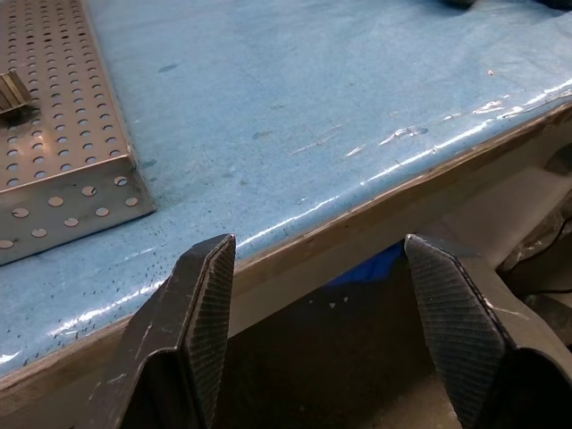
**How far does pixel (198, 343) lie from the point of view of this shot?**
6.8 cm.

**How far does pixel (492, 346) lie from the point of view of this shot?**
6.3 cm.

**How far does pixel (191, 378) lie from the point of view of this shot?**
6.4 cm.

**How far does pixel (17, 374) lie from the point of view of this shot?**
13.6 cm.

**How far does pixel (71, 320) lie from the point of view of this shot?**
15.0 cm.

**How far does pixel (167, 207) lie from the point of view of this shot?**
19.1 cm.

